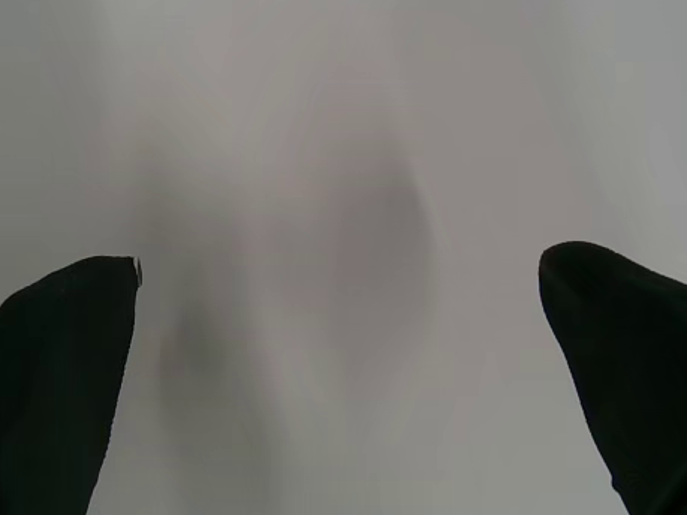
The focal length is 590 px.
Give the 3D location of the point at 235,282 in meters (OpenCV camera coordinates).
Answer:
(-0.023, 0.005, 0.125)

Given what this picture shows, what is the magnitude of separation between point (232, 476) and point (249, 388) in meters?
0.017

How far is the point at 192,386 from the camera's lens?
0.115 m

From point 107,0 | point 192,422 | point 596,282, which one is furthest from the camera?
point 107,0

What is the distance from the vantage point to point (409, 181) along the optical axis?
0.144 metres

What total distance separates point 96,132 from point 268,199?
40mm

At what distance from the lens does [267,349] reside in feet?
0.406

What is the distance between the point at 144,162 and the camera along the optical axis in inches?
4.92

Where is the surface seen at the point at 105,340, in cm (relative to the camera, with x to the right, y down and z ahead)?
(-3.4, 1.2, 8.4)

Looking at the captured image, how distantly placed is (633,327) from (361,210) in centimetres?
7.4

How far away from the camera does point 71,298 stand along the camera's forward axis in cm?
7.5

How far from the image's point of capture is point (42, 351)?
66 mm

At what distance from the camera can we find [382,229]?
0.455 ft

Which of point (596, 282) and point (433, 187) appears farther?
point (433, 187)

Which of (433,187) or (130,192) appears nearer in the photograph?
(130,192)

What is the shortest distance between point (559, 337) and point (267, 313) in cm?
5.9

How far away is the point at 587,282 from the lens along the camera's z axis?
0.281ft

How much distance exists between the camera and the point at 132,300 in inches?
3.77

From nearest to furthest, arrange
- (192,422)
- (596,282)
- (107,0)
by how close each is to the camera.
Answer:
(596,282)
(192,422)
(107,0)

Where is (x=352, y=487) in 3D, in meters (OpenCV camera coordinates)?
(0.002, 0.045, 0.118)

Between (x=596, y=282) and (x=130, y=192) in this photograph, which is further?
(x=130, y=192)

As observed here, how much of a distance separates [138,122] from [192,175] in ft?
0.056

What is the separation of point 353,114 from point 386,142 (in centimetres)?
1.1
